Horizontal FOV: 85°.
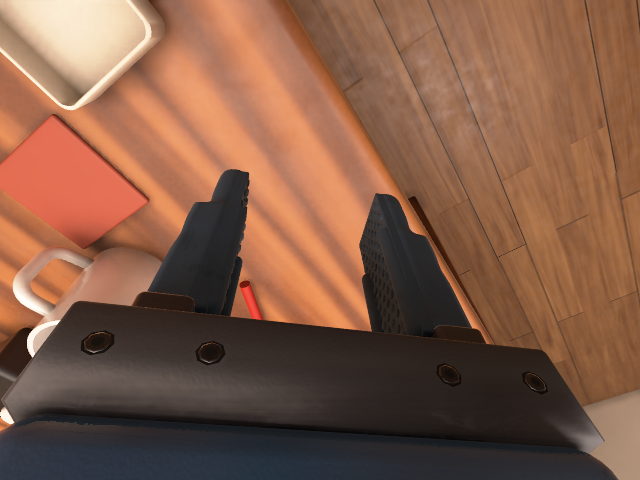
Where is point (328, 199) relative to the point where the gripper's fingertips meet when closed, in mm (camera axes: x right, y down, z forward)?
(13, -25, 175)

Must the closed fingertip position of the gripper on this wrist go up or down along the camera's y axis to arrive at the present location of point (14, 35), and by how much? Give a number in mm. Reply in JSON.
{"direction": "up", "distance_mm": 125}

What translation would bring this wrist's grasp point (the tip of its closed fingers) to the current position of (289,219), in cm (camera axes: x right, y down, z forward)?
(-2.4, -0.7, 18.6)

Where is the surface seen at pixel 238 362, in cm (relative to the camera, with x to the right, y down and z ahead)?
(-1.4, 2.1, 5.9)

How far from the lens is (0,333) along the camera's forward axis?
1.365ft

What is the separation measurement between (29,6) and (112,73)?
72 mm

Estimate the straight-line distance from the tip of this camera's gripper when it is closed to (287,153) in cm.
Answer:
16.1

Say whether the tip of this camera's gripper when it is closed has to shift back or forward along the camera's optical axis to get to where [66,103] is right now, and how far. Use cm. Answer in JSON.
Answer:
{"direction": "forward", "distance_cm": 9.2}

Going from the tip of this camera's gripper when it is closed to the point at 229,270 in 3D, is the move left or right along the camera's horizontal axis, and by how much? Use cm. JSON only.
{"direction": "left", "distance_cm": 1.9}

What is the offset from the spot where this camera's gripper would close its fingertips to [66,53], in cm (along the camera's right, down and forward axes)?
(-17.5, -12.0, 9.6)

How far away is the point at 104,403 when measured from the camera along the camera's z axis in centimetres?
4.9

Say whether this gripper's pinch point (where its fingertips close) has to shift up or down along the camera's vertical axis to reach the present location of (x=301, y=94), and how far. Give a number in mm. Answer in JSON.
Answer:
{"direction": "up", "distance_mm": 101}

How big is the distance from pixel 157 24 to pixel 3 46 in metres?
0.097

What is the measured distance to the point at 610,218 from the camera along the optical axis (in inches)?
58.74

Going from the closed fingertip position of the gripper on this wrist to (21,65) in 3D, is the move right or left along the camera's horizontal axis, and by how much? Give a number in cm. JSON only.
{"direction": "left", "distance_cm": 18.9}

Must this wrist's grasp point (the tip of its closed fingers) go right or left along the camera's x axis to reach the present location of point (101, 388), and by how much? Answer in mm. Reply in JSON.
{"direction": "left", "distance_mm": 27}

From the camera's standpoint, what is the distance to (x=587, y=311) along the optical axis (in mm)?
1825

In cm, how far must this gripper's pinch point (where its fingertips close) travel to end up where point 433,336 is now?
8.2

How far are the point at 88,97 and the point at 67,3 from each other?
6.0cm

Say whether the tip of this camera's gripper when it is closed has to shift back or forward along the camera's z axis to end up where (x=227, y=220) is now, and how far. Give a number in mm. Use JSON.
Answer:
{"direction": "back", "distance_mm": 43}
